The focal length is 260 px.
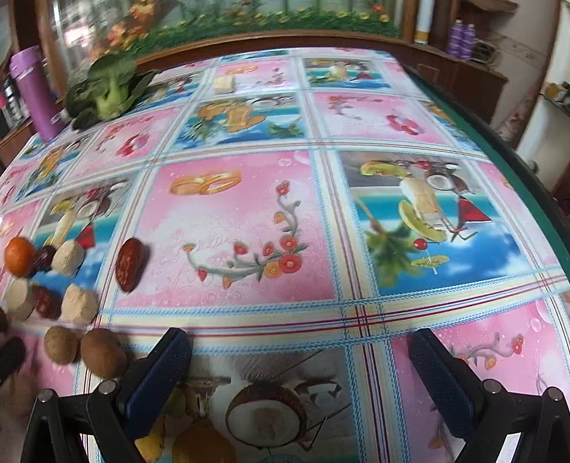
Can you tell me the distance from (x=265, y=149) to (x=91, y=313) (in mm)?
171

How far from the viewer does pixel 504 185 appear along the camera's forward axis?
0.591 feet

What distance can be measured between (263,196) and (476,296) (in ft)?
0.47

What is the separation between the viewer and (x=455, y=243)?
0.14m

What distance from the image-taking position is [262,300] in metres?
0.12

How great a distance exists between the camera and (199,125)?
0.812ft

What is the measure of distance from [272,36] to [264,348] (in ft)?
3.94

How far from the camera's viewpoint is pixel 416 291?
0.12 metres

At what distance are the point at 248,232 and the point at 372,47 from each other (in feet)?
4.08

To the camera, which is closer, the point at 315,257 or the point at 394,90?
the point at 315,257

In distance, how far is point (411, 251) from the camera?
0.14 metres

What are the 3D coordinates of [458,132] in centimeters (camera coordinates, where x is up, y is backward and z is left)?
(12.1, -24.2, -19.9)

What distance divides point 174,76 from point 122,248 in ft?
1.34

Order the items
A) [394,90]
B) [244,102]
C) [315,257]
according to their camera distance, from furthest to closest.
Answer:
[394,90] → [244,102] → [315,257]

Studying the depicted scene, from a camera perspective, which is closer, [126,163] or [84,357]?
[84,357]

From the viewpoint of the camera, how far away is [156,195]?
0.581 feet

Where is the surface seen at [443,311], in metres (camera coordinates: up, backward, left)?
(-0.039, -0.111, -0.080)

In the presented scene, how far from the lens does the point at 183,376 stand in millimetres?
98

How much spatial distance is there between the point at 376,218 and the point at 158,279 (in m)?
0.13

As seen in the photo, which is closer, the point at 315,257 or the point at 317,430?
the point at 317,430

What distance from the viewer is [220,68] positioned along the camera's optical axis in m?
0.38

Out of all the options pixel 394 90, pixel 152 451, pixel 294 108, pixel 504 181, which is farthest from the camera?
pixel 394 90

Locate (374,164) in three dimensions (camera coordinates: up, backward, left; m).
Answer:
(0.052, -0.190, -0.068)
